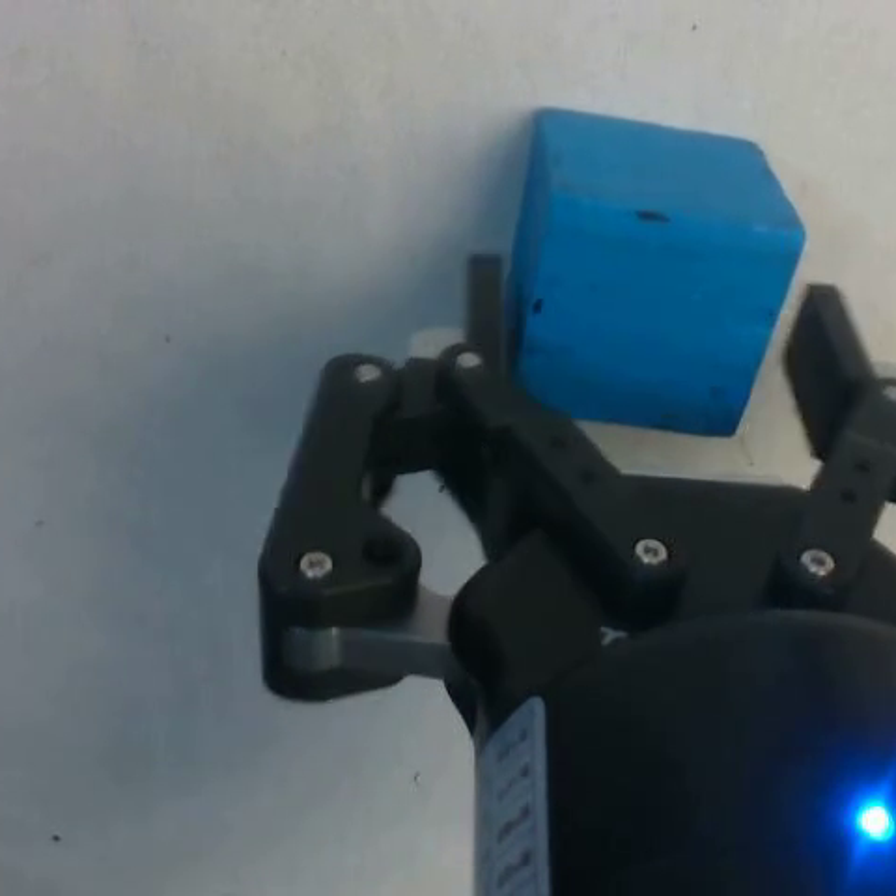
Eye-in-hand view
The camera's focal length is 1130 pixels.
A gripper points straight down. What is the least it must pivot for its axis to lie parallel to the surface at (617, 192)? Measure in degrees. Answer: 3
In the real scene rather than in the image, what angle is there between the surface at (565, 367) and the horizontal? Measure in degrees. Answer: 2
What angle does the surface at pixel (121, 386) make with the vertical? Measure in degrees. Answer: 90
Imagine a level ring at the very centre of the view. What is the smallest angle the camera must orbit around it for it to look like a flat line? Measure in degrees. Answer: 55
